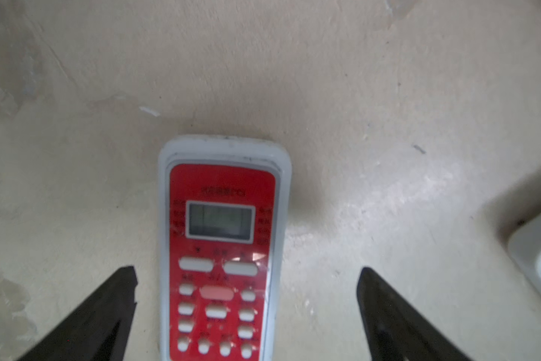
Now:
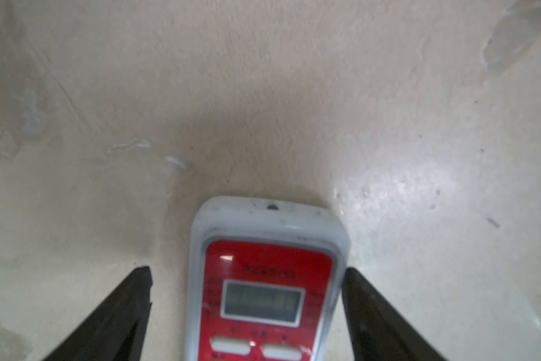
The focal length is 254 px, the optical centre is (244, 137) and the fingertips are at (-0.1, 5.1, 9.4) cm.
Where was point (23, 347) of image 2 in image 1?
[21, 297]
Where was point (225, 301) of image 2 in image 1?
[189, 222]
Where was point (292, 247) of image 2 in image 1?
[240, 167]
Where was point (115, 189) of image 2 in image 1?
[99, 139]
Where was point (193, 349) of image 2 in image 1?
[165, 271]
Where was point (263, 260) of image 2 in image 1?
[217, 180]
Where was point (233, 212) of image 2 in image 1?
[191, 140]
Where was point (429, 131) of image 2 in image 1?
[353, 70]
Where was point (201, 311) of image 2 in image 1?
[169, 233]
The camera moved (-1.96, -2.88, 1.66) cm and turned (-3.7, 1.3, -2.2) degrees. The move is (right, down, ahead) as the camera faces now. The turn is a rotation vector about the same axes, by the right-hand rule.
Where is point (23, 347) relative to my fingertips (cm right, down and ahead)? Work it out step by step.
Match in image 1: (21, 297)
Lens distortion: small
With the camera's turn undone = (21, 297) rotated by (3.7, -1.3, 2.2) degrees = (13, 269)
Shift in y = 269 - 347 = -78 px
Pixels from centre = 269 - 137 = 132 px
Depth = (focal length * move down - pixels from centre * move ahead) / shift = (254 * (-2.88) - 132 * 1.66) / (-78) = (-731.52 - 219.12) / (-78) = -950.64 / (-78) = 12.2 cm
Right of the camera: about -10.6 cm
Down from the camera: about 9.5 cm
Offset = (right, down, depth) - fingertips = (-10.6, 9.5, 12.2) - (-0.1, 5.1, 9.4) = (-10.5, 4.4, 2.8) cm
Is that point where the fingertips would close? no
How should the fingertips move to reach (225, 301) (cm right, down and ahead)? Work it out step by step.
Match in image 1: (189, 222)
Lens distortion: small
With the camera's turn undone = (189, 222) rotated by (3.7, -1.3, 2.2) degrees = (181, 202)
Shift in y = 202 - 301 = -99 px
Pixels from centre = 202 - 137 = 65 px
Depth = (focal length * move down - pixels from centre * move ahead) / shift = (254 * (-2.88) - 65 * 1.66) / (-99) = (-731.52 - 107.9) / (-99) = -839.42 / (-99) = 8.5 cm
Right of the camera: about -0.6 cm
Down from the camera: about 5.1 cm
Offset = (right, down, depth) - fingertips = (-0.6, 5.1, 8.5) - (-0.1, 5.1, 9.4) = (-0.5, 0.0, -0.9) cm
Is that point where the fingertips would close? yes
